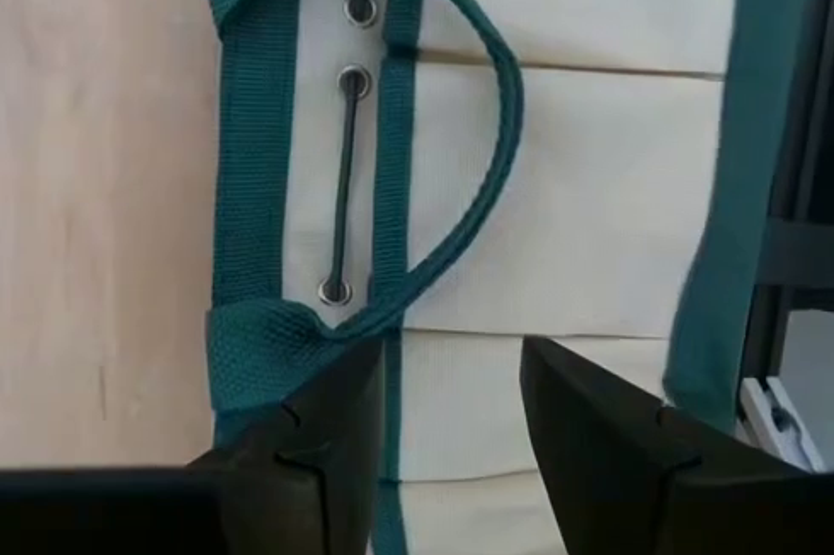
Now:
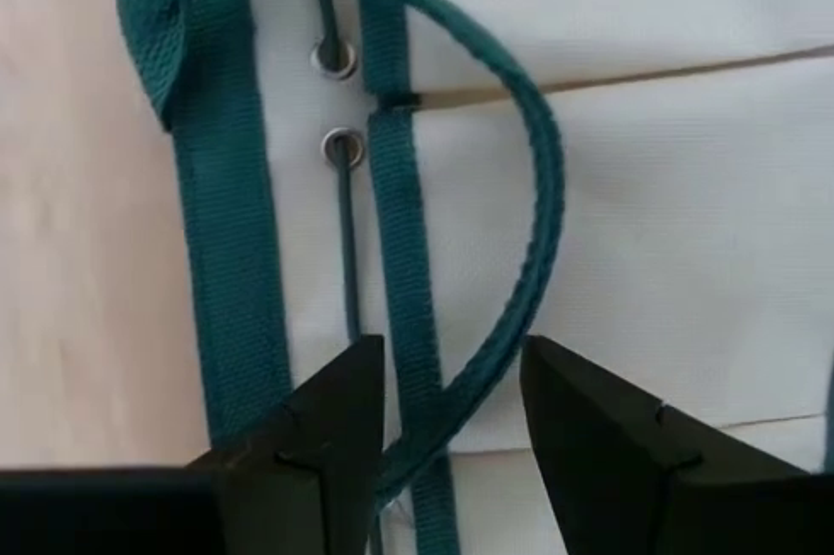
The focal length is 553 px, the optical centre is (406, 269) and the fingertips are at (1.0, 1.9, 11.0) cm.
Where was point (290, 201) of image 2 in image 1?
[306, 117]
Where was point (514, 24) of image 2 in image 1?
[506, 13]
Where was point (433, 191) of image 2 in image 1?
[421, 126]
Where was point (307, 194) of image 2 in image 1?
[320, 114]
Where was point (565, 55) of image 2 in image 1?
[538, 43]
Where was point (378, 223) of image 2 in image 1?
[376, 144]
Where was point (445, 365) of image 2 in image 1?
[409, 256]
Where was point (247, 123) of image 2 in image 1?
[284, 47]
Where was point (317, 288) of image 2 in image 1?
[315, 190]
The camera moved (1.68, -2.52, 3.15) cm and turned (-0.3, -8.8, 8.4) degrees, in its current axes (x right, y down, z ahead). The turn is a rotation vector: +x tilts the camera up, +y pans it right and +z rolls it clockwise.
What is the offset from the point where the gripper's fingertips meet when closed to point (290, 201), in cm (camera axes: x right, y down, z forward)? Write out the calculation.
In image 1: (306, 117)
Lens distortion: small
With the camera's turn undone = (306, 117) rotated by (0.3, 8.8, -8.4) degrees = (371, 127)
Disparity in x = 371 - 290 = 81 px
Pixels from centre = 371 - 406 = -35 px
Depth = (focal length * move right - pixels from centre * move ahead) / disparity = (553 * 1.68 - (-35) * 3.15) / 81 = (929.04 - (-110.25)) / 81 = 1039.29 / 81 = 12.8 cm
Right of the camera = (x - centre x) * depth / focal length = (290 - 406) * 12.8 / 553 = -2.7 cm
Down from the camera = (y - centre y) * depth / focal length = (201 - 269) * 12.8 / 553 = -1.6 cm
From the fingertips = (right, down, depth) - fingertips = (-2.7, -1.6, 12.8) - (1.0, 1.9, 11.0) = (-3.7, -3.5, 1.8) cm
Between the fingers? no
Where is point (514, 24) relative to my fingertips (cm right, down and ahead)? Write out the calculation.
In image 1: (506, 13)
Lens distortion: small
With the camera's turn undone = (506, 13) rotated by (0.3, 8.8, -8.4) degrees = (556, -18)
Disparity in x = 556 - 514 = 42 px
Pixels from centre = 556 - 406 = 150 px
Depth = (focal length * move right - pixels from centre * move ahead) / disparity = (553 * 1.68 - 150 * 3.15) / 42 = (929.04 - 472.5) / 42 = 456.54 / 42 = 10.9 cm
Right of the camera = (x - centre x) * depth / focal length = (514 - 406) * 10.9 / 553 = 2.1 cm
Down from the camera = (y - centre y) * depth / focal length = (24 - 269) * 10.9 / 553 = -4.8 cm
From the fingertips = (right, down, depth) - fingertips = (2.1, -4.8, 10.9) - (1.0, 1.9, 11.0) = (1.1, -6.7, -0.1) cm
Between the fingers? no
